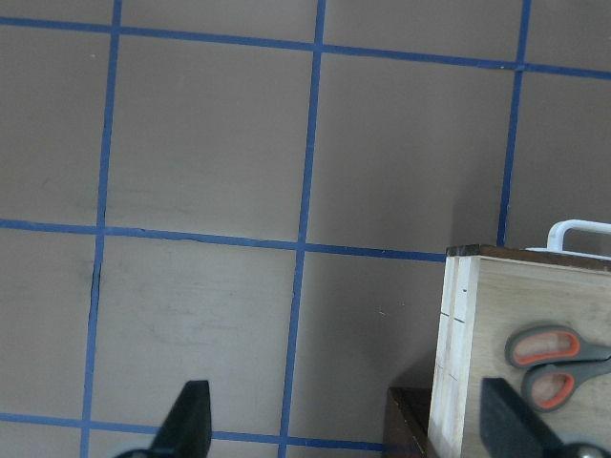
Input: Estimate how far the handle at (550, 384) sits to the left or right of the gripper tips.
Output: Right: 21.8 cm.
Input: How far in front of the end effector tip, along its axis, is the handle at (550, 384)?
Output: Approx. 24.7 cm.
